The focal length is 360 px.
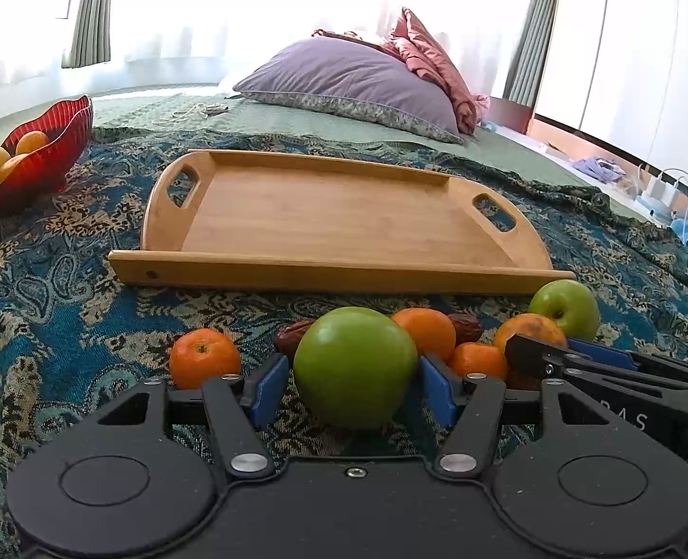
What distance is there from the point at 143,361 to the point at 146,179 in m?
0.27

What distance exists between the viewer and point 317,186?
385 mm

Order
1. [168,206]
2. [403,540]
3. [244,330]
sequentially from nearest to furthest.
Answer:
[403,540]
[244,330]
[168,206]

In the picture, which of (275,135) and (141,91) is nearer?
(275,135)

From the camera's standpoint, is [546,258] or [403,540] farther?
[546,258]

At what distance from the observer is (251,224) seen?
294 millimetres

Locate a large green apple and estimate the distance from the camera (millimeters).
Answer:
(355, 369), 138 millimeters

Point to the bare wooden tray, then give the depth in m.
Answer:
[334,274], 0.230 m

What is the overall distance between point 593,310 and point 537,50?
184.3cm

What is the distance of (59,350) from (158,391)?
0.13 meters

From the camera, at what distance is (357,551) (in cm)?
4.1

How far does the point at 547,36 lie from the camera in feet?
4.19

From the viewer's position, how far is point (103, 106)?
0.86m

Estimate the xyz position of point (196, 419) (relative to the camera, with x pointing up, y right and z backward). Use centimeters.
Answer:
(-4.1, -4.3, -9.2)

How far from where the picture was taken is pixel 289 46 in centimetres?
95.3

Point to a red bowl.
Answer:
(48,159)

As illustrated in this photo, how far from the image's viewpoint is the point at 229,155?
40.1 centimetres

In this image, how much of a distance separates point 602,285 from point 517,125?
5.801ft

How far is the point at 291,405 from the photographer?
163 millimetres

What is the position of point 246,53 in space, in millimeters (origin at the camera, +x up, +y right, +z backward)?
(1026, -455, -1341)

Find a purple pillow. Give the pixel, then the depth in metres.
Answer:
(353, 83), 0.884 metres
